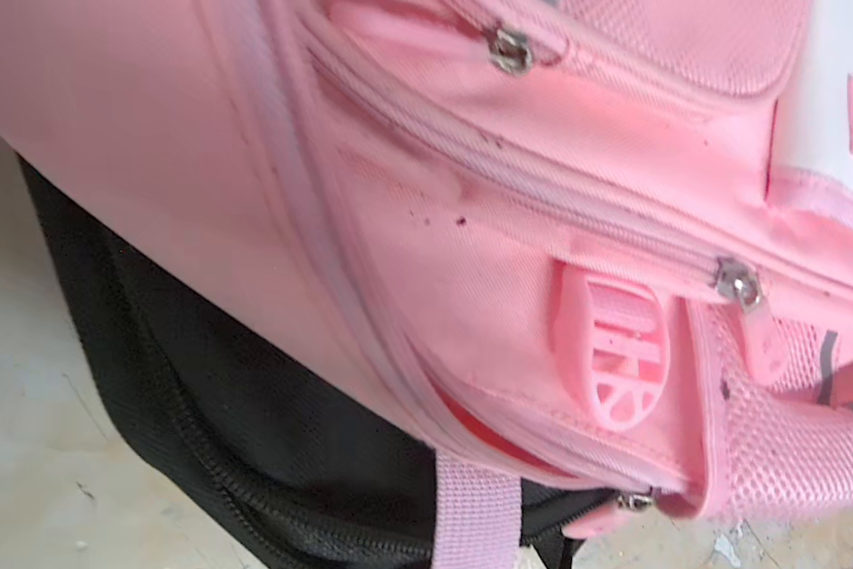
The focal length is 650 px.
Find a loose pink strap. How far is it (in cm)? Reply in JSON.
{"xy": [468, 564], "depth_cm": 15.5}
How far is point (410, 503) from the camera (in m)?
0.155
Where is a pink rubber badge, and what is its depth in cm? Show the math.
Position in the image: (619, 358)
Opposite edges: (603, 428), (618, 279)
Span in pixels = √((618 − 603)² + (428 − 279)²) = 150 px
Actual span ≈ 3.3 cm
Depth = focal length × actual span / span in pixels = 650 × 3.3 / 150 = 14.3 cm
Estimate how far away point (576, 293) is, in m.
0.153
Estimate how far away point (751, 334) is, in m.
0.189
